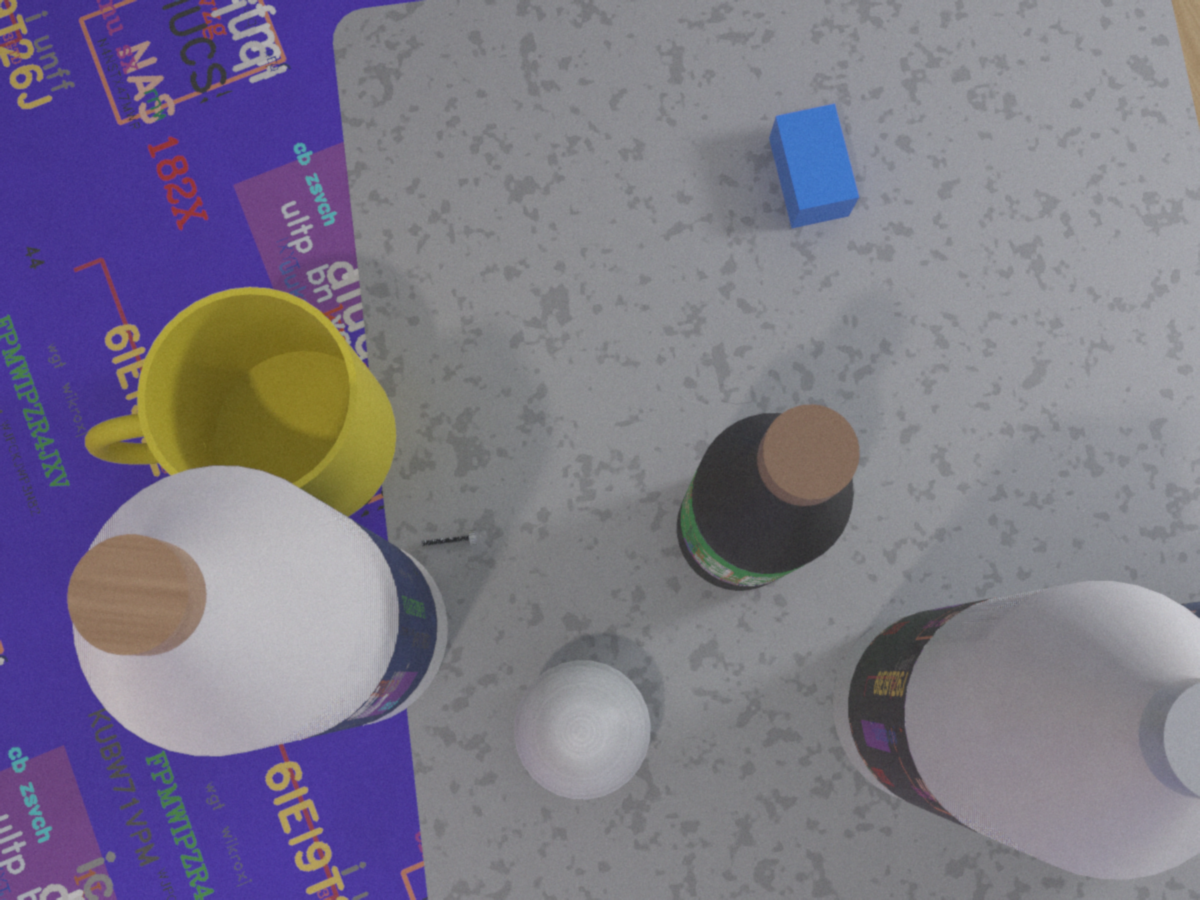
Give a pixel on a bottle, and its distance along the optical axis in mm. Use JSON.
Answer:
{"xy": [769, 496], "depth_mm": 448}

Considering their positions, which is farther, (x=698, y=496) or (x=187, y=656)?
(x=698, y=496)

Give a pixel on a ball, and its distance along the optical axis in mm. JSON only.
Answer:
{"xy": [582, 729], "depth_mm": 577}

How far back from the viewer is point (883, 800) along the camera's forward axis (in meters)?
0.63

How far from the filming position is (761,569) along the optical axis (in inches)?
20.31

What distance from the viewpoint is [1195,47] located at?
1425 millimetres

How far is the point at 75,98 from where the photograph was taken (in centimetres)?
68.8

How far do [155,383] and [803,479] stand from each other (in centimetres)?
29.0

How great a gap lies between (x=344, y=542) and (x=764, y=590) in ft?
0.92

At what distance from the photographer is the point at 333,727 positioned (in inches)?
19.33

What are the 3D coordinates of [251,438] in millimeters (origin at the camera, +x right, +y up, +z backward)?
(-168, 6, -656)

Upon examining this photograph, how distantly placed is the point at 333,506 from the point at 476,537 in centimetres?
7.2

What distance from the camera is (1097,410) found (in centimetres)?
66.1

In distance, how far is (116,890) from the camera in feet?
2.06

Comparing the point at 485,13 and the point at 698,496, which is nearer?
the point at 698,496

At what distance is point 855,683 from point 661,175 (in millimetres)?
267

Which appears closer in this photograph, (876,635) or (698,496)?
(698,496)

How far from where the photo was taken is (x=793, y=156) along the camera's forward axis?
2.140 feet

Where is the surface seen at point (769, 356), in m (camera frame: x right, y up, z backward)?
(0.083, 0.046, -0.665)
